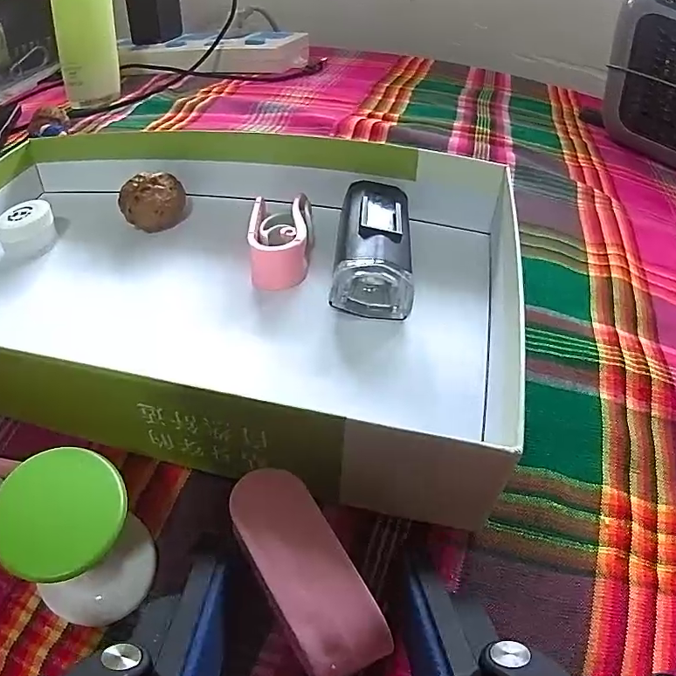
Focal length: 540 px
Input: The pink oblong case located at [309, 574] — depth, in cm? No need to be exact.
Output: About 10 cm.
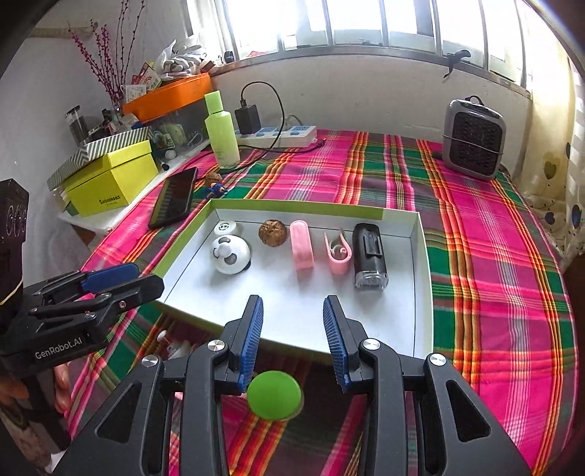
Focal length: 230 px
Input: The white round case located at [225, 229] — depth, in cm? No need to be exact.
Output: About 24 cm.
